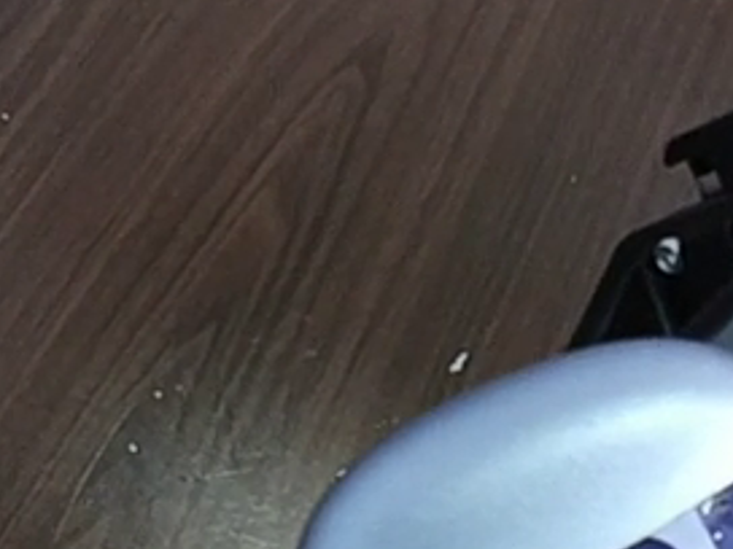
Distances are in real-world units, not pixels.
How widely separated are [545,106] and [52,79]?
0.735 feet

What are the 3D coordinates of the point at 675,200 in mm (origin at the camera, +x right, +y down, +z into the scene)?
(135, -32, 382)

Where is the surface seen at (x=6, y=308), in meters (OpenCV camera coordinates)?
(-0.141, 0.014, 0.338)

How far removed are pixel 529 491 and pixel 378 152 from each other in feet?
1.001

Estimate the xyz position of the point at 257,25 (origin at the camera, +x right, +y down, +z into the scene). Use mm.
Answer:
(-51, -115, 410)

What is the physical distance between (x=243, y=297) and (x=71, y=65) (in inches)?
5.62

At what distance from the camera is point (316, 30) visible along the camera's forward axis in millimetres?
410

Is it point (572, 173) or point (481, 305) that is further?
point (572, 173)

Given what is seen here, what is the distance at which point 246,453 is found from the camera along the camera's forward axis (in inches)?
12.60

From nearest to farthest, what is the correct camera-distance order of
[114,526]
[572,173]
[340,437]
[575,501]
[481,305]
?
[575,501], [114,526], [340,437], [481,305], [572,173]

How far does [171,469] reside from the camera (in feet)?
1.033

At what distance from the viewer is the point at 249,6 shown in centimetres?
41.4

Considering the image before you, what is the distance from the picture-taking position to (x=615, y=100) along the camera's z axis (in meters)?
0.405

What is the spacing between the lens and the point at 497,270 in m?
0.360

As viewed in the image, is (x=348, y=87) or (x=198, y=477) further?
(x=348, y=87)

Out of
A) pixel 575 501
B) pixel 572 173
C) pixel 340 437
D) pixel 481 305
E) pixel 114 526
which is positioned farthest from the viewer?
pixel 572 173

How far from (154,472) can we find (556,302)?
6.60 inches

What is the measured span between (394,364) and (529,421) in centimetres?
25.0

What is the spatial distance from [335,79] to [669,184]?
0.513 feet

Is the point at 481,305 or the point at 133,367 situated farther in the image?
the point at 481,305

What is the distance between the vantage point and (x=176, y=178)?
14.52 inches

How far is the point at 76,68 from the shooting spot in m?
0.392

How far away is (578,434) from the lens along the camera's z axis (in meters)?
0.087
